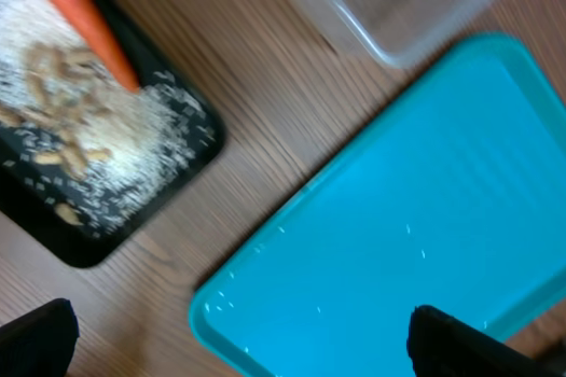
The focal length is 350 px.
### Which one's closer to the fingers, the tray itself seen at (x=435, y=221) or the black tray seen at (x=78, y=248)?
I'd say the black tray.

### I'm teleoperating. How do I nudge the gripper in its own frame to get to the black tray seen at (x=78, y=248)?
Move the gripper 6.0 inches left, 4.5 inches down and 7.8 inches forward.

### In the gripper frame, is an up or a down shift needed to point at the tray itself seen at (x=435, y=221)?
It's down.

